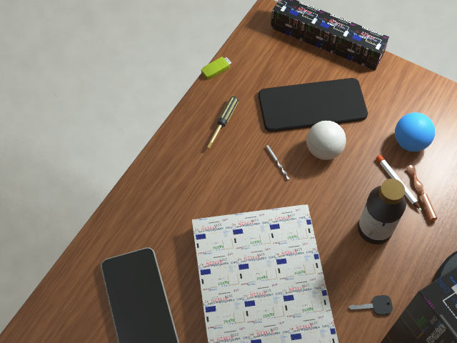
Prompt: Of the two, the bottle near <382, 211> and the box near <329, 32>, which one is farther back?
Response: It would be the box.

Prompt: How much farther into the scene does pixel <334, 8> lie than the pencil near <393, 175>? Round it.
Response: Pixel <334, 8> is 120 cm farther back.

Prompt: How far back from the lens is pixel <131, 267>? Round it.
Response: Close to 93 cm.

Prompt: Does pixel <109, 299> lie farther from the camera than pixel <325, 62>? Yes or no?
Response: No.

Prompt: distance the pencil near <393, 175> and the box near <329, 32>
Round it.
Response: That's roughly 25 cm.

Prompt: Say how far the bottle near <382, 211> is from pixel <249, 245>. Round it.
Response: About 18 cm apart.

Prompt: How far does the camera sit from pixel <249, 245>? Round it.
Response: The depth is 93 cm.

